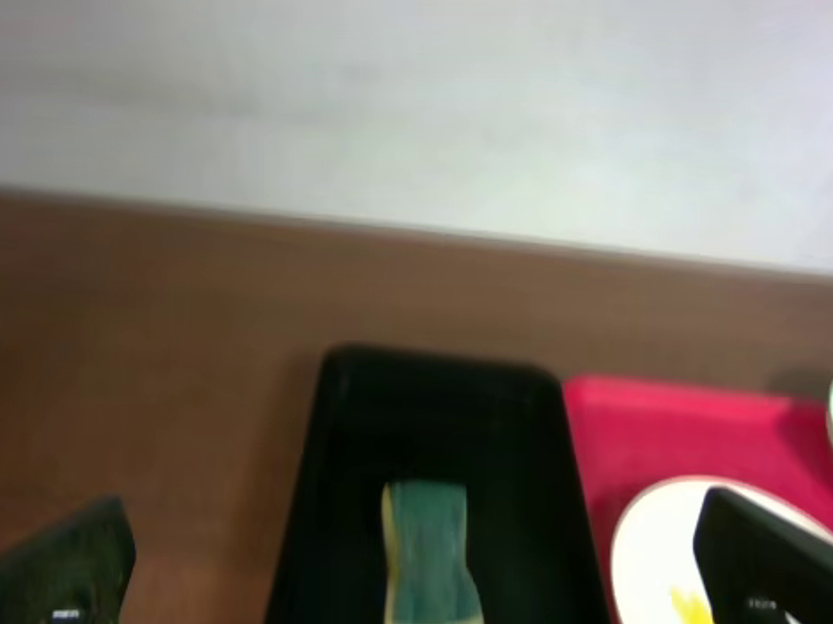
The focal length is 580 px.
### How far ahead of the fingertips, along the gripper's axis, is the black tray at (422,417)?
305 mm

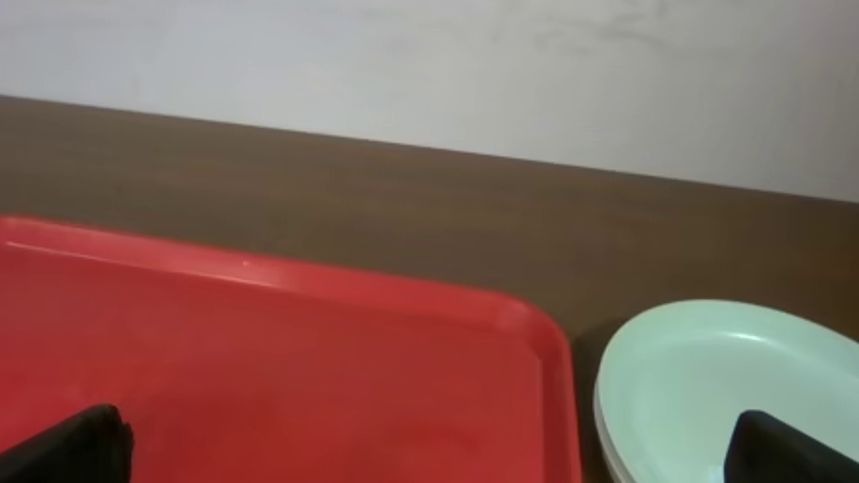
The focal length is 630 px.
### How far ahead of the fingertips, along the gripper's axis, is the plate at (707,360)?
220 mm

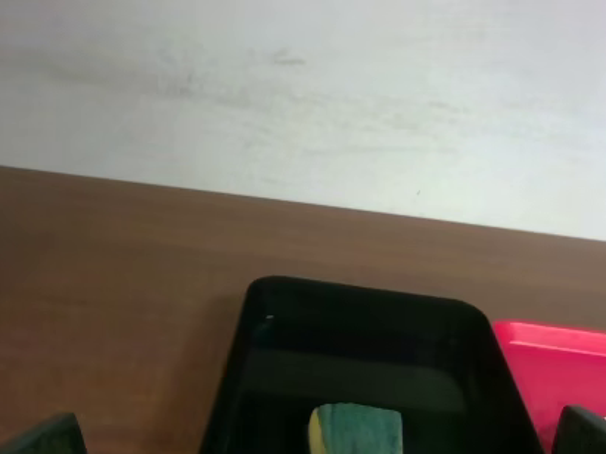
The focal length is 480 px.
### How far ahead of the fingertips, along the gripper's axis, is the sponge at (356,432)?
131 mm

